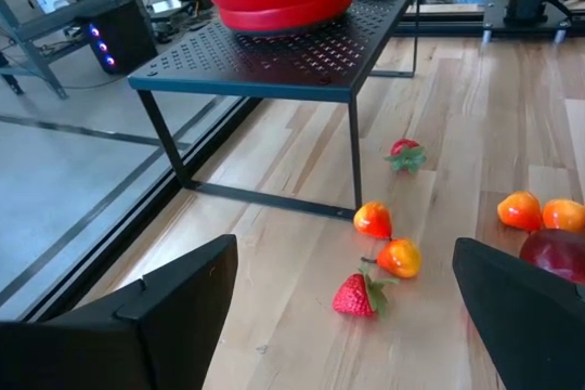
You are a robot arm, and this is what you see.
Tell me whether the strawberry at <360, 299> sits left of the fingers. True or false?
False.

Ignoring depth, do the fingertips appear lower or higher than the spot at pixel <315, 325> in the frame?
Higher.

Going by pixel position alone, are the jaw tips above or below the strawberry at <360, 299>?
Above.

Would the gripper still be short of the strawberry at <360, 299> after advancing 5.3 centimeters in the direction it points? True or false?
True.

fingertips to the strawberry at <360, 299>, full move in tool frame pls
2.0 centimeters right / 10.0 centimeters down / 11.6 centimeters forward.

